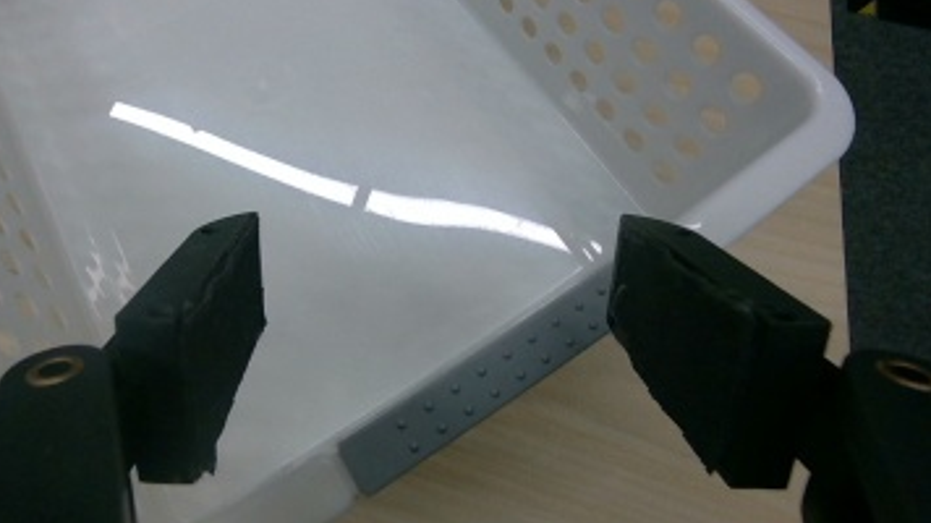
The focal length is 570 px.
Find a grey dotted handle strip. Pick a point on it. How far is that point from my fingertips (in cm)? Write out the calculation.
Where the fingertips would meet: at (430, 255), depth ≈ 11.2 cm
Grey dotted handle strip: at (461, 398), depth ≈ 11.0 cm
Ahead = object depth - fingertip depth = 11.0 - 11.2 = -0.2 cm
Right of the fingertips ≈ 0.6 cm
Down from the fingertips ≈ 2.8 cm
Total distance = sqrt(ahead^2 + right^2 + down^2) = sqrt((-0.2)^2 + 0.6^2 + 2.8^2) = 2.9 cm
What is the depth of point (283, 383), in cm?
19.0
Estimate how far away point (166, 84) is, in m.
0.24
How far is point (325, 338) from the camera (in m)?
0.20
